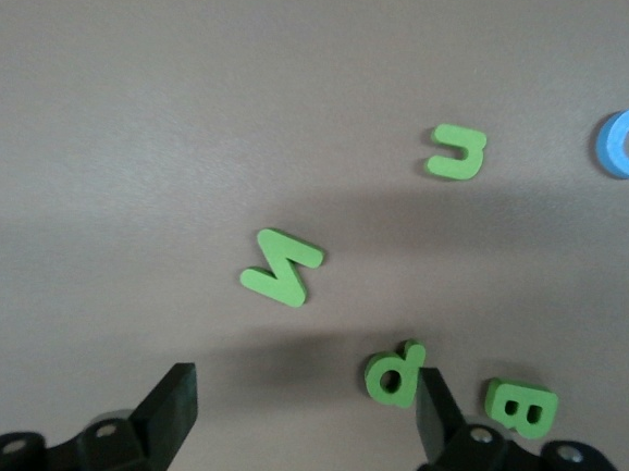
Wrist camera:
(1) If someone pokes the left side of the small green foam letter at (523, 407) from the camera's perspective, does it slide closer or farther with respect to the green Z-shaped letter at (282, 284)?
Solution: farther
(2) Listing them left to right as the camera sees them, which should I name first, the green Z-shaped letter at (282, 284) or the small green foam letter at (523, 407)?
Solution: the green Z-shaped letter
